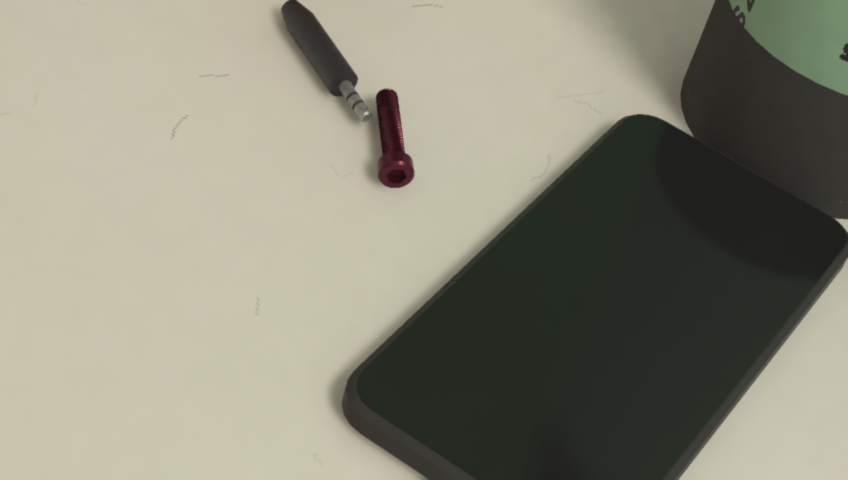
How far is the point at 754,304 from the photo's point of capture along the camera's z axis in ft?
1.53

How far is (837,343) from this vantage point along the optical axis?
47.5 cm

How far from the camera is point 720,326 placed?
0.46 m

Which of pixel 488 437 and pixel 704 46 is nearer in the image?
pixel 488 437

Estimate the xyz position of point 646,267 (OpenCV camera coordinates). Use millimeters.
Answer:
(55, 7, 467)

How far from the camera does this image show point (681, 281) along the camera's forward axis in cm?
46.6

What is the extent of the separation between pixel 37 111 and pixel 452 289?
0.12 m

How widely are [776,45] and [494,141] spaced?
0.255ft

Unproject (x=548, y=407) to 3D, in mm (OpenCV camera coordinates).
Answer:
(28, 38, 425)

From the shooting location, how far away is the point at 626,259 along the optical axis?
46.8cm

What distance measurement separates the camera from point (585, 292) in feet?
1.50

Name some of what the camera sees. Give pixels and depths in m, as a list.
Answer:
- phone (602, 320): 0.450 m
- plug (323, 55): 0.501 m

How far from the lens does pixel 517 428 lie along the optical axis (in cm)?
41.8

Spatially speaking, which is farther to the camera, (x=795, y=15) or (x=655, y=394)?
(x=795, y=15)

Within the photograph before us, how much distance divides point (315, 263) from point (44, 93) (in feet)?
0.28

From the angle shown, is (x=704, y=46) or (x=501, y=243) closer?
(x=501, y=243)

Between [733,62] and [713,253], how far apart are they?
0.189ft

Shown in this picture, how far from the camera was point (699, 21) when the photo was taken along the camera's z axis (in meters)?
0.57
